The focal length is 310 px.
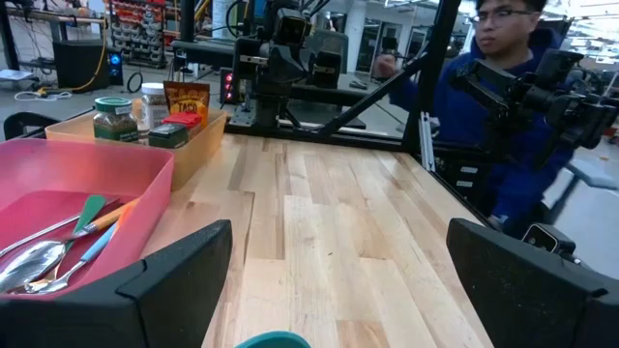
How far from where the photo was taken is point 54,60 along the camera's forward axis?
3681mm

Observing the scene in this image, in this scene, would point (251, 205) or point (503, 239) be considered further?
point (251, 205)

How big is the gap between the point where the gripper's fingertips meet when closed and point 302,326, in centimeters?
19.8

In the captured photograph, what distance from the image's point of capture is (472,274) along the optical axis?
0.092 meters

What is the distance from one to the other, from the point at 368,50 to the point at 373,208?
4555mm

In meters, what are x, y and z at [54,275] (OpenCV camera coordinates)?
(-0.227, 0.087, 0.273)

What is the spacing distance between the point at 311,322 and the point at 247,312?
0.191 ft

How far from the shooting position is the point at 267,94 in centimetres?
69.6

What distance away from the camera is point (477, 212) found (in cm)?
53.4

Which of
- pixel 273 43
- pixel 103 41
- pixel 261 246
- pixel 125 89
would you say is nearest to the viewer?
pixel 261 246

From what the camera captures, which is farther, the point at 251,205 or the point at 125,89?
the point at 125,89

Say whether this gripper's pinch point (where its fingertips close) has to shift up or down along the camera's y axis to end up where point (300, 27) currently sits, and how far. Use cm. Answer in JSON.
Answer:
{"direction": "up", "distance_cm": 27.3}

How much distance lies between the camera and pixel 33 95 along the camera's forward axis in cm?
348.2

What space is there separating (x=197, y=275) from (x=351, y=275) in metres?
0.284

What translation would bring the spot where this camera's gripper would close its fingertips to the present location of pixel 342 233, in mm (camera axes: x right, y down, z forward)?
(30, 56, 305)

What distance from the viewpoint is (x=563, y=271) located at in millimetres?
67

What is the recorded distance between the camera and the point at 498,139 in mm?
804

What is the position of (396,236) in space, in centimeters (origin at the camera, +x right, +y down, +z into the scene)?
(11.5, 8.1, 42.9)

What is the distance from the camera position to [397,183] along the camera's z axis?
60.1 cm

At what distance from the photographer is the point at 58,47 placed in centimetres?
365.7

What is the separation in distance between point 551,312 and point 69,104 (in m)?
4.382

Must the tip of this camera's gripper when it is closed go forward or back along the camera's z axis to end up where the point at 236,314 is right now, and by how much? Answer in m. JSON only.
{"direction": "forward", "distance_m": 0.163}

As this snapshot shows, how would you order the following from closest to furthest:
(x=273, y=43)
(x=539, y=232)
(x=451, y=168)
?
1. (x=539, y=232)
2. (x=273, y=43)
3. (x=451, y=168)

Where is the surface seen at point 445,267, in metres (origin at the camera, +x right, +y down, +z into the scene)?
(0.162, 0.110, 0.380)

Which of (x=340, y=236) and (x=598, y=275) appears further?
(x=340, y=236)

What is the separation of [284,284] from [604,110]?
0.589 metres

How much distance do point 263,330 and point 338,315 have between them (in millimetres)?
70
